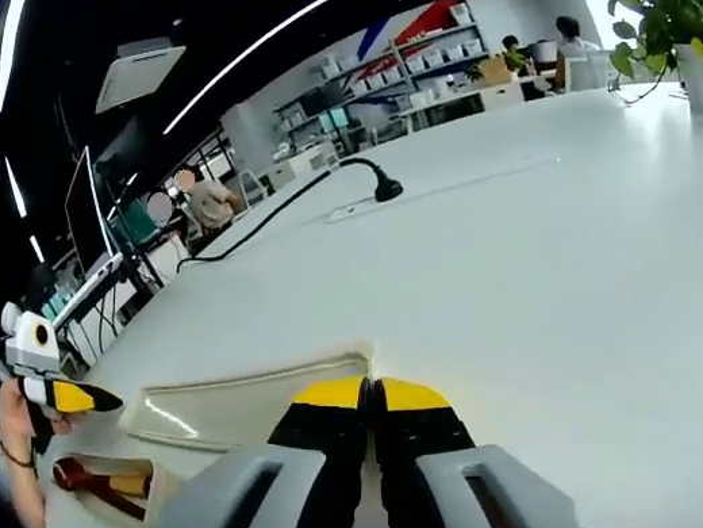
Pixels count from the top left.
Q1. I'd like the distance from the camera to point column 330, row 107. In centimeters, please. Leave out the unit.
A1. 346

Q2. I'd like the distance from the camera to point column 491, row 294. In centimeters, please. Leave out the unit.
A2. 14

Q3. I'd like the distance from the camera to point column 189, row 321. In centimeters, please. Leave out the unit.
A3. 30

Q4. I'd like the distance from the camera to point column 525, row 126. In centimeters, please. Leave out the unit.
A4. 40

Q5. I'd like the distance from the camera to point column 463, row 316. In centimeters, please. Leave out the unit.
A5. 14

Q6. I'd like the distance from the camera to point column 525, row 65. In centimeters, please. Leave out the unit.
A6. 190

